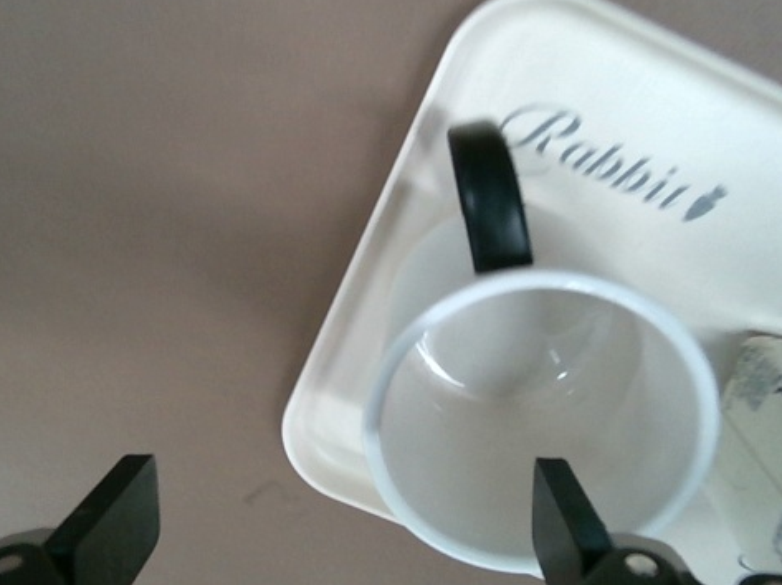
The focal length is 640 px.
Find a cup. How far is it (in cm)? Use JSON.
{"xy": [518, 362], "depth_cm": 25.7}
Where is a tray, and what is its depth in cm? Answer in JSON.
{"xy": [695, 184], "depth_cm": 23.2}
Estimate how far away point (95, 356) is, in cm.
27.3
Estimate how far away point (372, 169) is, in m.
0.240
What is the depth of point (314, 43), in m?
0.227
